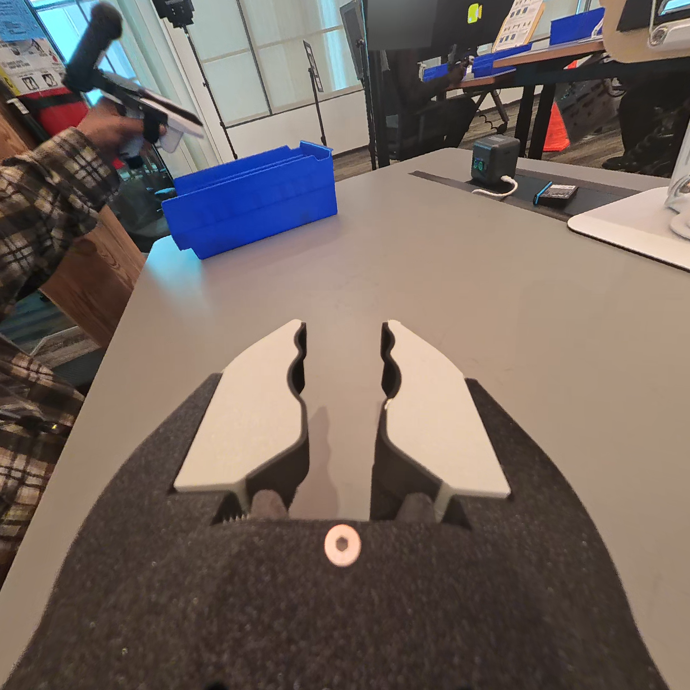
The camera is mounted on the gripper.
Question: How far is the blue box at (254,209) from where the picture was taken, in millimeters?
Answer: Depth: 482 millimeters.

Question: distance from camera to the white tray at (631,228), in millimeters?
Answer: Somewhere near 315 millimeters.

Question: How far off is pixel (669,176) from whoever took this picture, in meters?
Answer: It's 1.808 meters away.

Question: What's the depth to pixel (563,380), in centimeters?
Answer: Its depth is about 20.3 centimeters.

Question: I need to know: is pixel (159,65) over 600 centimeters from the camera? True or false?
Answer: false

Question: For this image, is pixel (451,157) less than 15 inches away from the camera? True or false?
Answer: false

